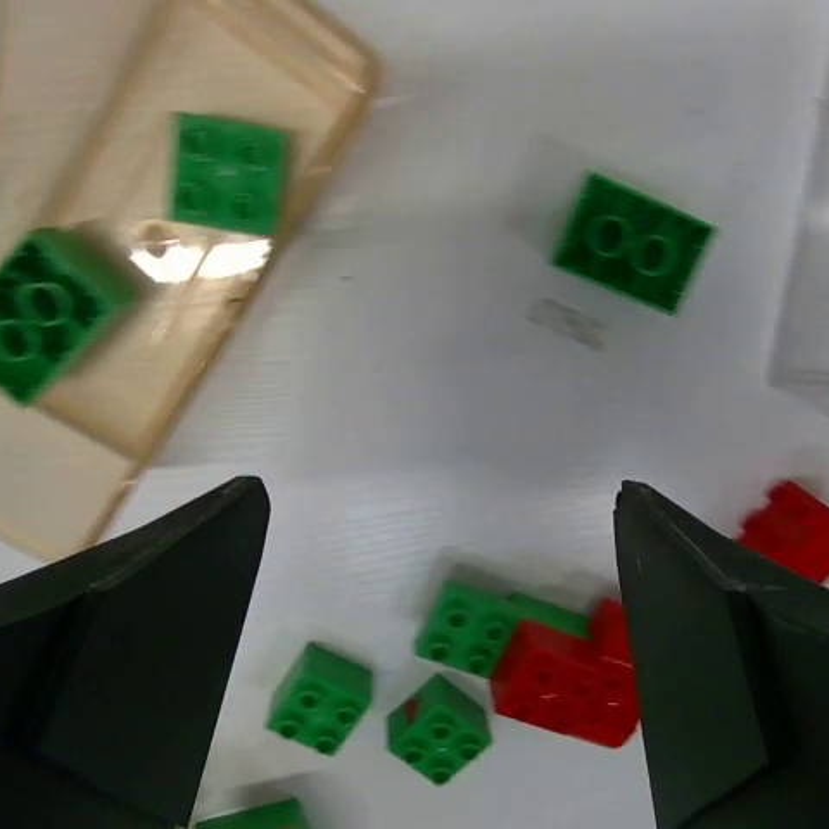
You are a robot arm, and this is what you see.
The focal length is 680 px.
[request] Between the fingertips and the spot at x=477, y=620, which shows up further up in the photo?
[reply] the fingertips
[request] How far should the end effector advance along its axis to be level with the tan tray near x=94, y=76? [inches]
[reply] roughly 5.2 in
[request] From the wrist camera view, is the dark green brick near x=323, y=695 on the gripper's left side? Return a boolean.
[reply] true
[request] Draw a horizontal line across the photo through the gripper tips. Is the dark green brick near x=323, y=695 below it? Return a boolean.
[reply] true
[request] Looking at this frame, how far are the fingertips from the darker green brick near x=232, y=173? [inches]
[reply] roughly 4.7 in
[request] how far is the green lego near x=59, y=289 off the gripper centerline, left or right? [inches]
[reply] 4.3 in left
